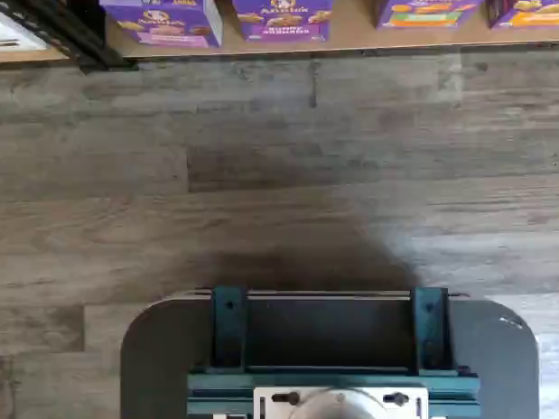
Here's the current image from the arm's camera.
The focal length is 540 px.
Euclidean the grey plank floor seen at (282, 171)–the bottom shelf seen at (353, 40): 0.257 meters
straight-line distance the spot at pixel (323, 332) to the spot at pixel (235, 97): 0.496 meters
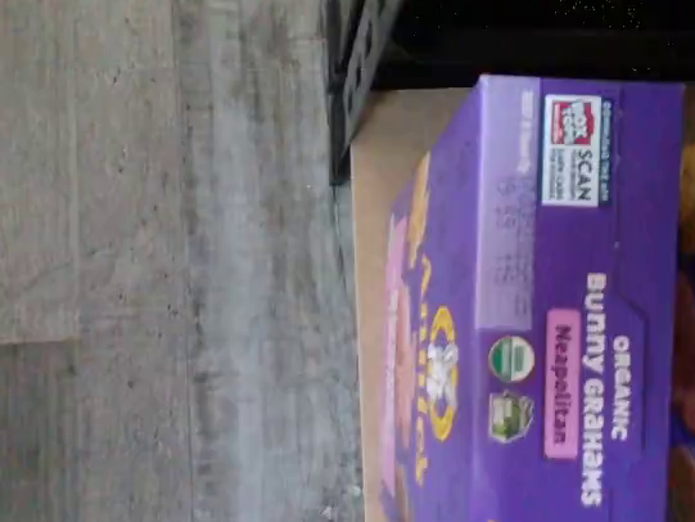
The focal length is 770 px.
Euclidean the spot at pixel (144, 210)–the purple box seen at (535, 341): 0.311 meters
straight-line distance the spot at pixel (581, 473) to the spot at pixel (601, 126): 0.076 meters
